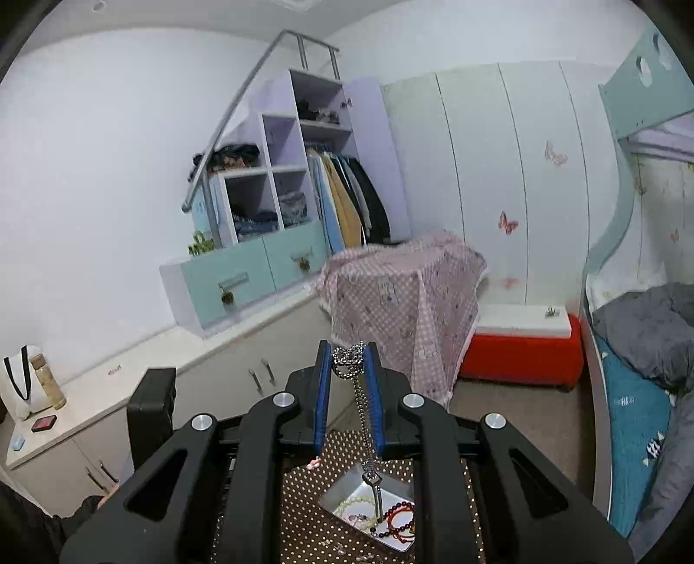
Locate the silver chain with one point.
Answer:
[362, 413]

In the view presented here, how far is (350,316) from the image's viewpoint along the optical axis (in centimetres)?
120.8

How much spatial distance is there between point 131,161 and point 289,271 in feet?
3.14

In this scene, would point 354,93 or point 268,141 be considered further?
point 354,93

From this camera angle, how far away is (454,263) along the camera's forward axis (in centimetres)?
119.2

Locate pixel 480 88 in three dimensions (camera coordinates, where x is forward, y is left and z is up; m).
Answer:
(1.065, -0.758, 1.089)

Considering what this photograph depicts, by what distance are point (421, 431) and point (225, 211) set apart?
3.404ft

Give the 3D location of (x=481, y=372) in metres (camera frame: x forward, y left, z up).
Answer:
(1.297, -0.753, -0.498)

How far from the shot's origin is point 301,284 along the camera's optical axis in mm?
1227

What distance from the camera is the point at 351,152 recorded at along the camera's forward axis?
62.53 inches

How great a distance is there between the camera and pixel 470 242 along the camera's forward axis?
145.9cm

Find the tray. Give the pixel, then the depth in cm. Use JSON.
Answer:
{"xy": [336, 495], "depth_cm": 29.6}

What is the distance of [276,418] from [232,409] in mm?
952

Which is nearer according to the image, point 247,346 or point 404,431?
point 404,431

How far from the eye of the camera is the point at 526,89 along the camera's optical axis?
910 mm

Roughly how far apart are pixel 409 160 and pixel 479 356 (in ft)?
3.96

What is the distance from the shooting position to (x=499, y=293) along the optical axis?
1443 millimetres

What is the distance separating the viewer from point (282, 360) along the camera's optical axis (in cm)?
102.0

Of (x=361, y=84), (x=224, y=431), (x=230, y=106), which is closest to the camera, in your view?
(x=224, y=431)
